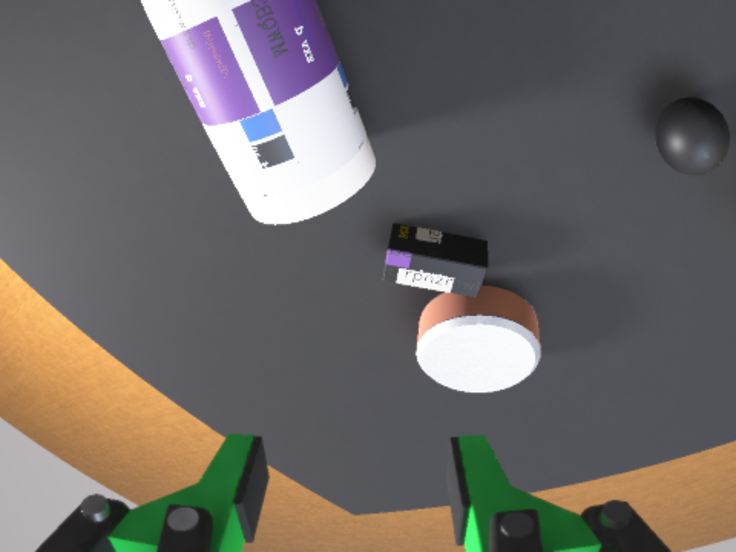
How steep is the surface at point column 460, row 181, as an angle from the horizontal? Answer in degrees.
0°
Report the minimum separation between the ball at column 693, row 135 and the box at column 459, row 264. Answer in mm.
116 millimeters
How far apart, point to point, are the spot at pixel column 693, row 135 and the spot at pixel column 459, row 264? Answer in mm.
146 millimeters
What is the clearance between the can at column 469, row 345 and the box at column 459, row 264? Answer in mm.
10 millimeters
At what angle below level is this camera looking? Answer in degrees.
45°
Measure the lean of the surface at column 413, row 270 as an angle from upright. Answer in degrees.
90°
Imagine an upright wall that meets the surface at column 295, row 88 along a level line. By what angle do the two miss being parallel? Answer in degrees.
47°
